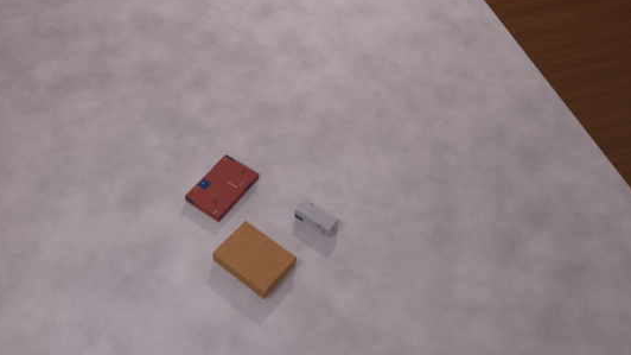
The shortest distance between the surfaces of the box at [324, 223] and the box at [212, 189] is 3.3 inches.
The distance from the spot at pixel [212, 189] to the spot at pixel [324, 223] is 6.9 inches.
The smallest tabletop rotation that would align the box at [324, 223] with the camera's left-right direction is 34°.
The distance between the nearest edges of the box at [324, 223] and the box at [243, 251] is 2.4 inches.
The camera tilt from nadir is 37°.
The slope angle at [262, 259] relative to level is 0°.
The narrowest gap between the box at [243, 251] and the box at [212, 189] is 1.4 inches.
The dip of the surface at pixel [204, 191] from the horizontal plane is 0°.
